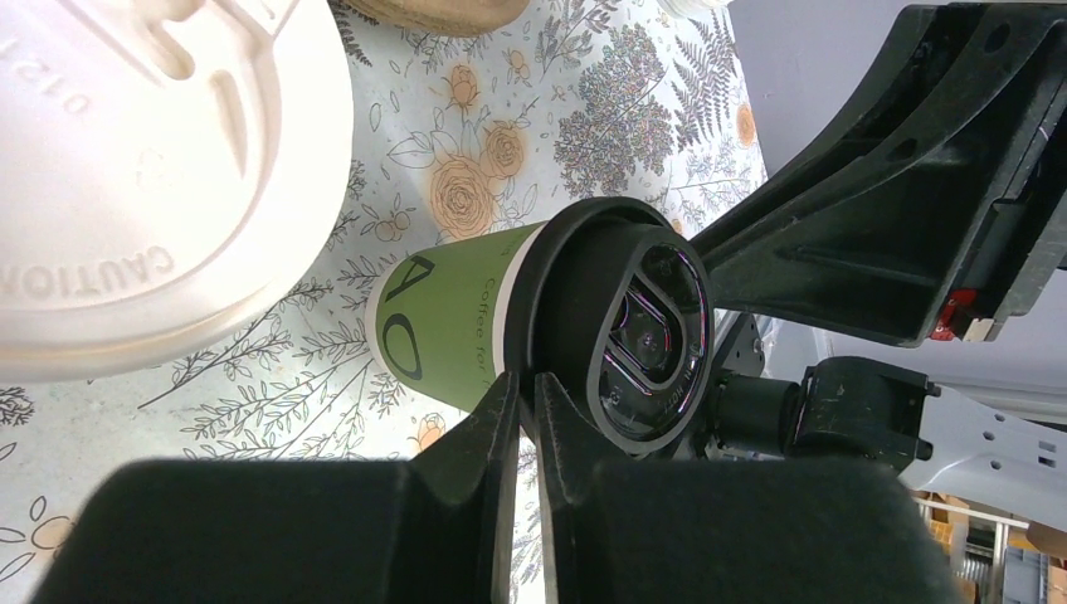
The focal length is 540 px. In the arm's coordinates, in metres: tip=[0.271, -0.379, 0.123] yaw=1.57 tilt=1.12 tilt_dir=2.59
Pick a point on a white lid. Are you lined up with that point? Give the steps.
White lid: pixel (175, 100)
Spot straight below the gripper: (525, 375)
Error right in the picture ≈ -0.086 m
Error up in the picture ≈ 0.051 m
Picture right, in the arm's axes = (cos(yaw), sin(yaw)) = (cos(1.57), sin(1.57)) = (0.001, 1.000)
Picture up, in the arm's axes = (-sin(yaw), cos(yaw)) = (-1.000, 0.001)
Move = error right * picture right + error up * picture up = -0.086 * (0.001, 1.000) + 0.051 * (-1.000, 0.001) = (-0.051, -0.086) m
Goal = tip + move = (0.271, -0.379) + (-0.051, -0.086) = (0.220, -0.465) m
Length of the move = sqrt((-0.051)^2 + (-0.086)^2) = 0.100 m
Lined up (within 0.02 m)? 0.100 >= 0.02, so no
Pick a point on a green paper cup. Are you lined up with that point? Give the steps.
Green paper cup: pixel (438, 301)
Spot straight below the gripper: (525, 375)
Error right in the picture ≈ 0.007 m (as if seen from straight overhead; perspective puts the point's pixel left of the landing spot)
Error up in the picture ≈ 0.021 m
Picture right, in the arm's axes = (cos(yaw), sin(yaw)) = (cos(1.57), sin(1.57)) = (0.001, 1.000)
Picture up, in the arm's axes = (-sin(yaw), cos(yaw)) = (-1.000, 0.001)
Move = error right * picture right + error up * picture up = 0.007 * (0.001, 1.000) + 0.021 * (-1.000, 0.001) = (-0.021, 0.007) m
Goal = tip + move = (0.271, -0.379) + (-0.021, 0.007) = (0.250, -0.372) m
Length of the move = sqrt((-0.021)^2 + 0.007^2) = 0.022 m
Lined up (within 0.02 m)? 0.022 >= 0.02, so no
